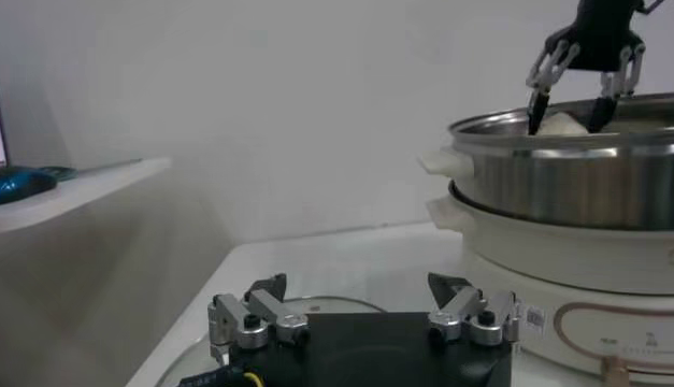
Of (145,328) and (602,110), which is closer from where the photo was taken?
(602,110)

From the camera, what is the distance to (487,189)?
32.5 cm

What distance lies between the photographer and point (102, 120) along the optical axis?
27.48 inches

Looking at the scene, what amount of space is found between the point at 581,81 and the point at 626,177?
520 millimetres

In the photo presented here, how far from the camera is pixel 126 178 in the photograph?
0.492 metres

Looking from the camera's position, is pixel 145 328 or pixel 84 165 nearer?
pixel 84 165

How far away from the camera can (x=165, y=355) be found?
0.428m

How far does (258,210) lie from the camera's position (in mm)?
734

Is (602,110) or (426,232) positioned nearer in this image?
(602,110)

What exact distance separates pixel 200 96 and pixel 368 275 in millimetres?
461

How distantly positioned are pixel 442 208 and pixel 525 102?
40.1 cm

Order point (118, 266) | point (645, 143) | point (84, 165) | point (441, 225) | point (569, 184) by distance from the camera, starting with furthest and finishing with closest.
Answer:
point (118, 266), point (84, 165), point (441, 225), point (569, 184), point (645, 143)

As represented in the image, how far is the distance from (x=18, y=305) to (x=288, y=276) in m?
0.709

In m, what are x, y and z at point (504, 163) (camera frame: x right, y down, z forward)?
(0.143, -0.025, 0.299)

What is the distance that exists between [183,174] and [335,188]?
12.31 inches

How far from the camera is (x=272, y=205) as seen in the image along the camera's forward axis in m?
0.731

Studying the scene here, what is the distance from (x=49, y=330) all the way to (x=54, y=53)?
62.7 cm

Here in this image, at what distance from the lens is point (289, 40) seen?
647mm

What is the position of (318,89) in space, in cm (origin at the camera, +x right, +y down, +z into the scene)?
(-3.5, -19.5, 66.7)

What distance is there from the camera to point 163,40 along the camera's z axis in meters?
0.655

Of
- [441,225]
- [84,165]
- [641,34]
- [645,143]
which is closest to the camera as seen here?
[645,143]

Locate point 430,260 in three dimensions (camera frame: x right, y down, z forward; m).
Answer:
(0.150, 0.108, 0.566)

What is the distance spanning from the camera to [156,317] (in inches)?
31.93
